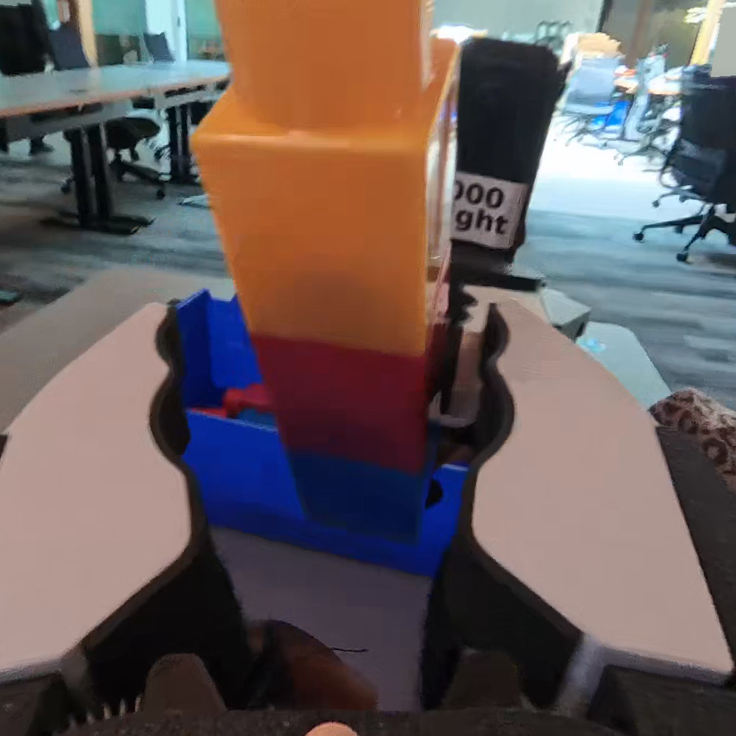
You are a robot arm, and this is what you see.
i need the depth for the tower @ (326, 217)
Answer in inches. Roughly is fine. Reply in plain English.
Roughly 3 inches.
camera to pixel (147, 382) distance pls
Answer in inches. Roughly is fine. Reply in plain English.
That's 4 inches.
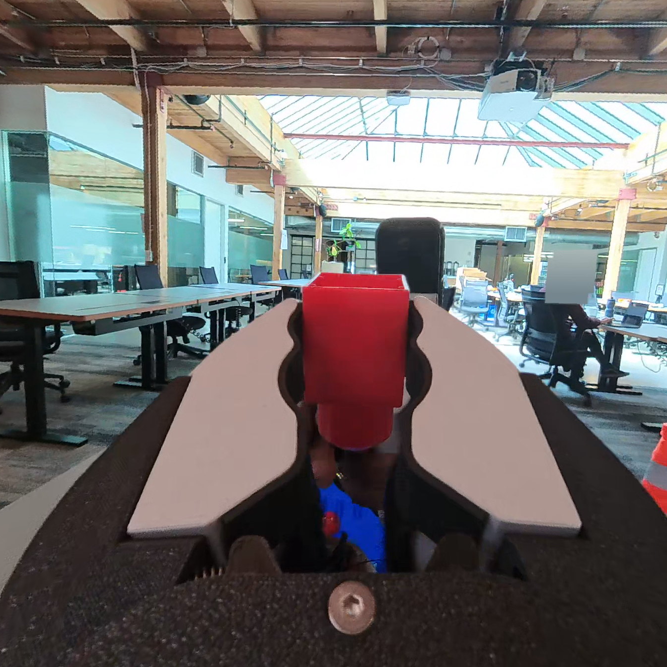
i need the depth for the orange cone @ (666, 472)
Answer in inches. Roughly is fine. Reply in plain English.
Roughly 41 inches.
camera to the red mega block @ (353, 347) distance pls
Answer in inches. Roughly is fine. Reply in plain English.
That's 5 inches.
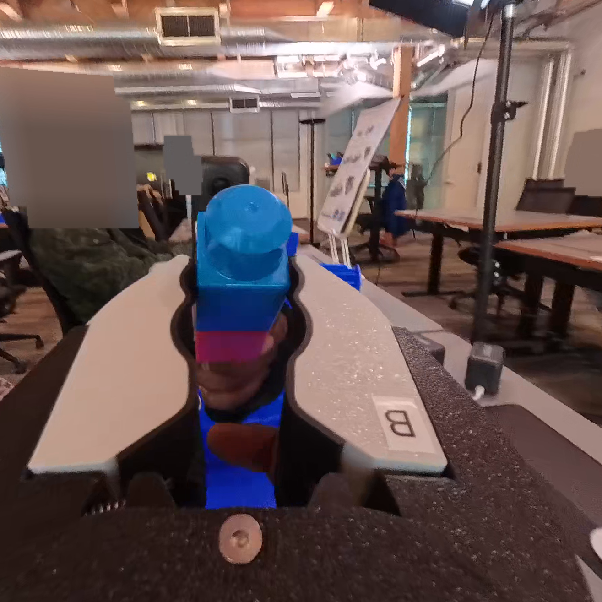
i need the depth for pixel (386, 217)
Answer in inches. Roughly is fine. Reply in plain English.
Roughly 184 inches.
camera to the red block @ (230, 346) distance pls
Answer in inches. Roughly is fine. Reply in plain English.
That's 6 inches.
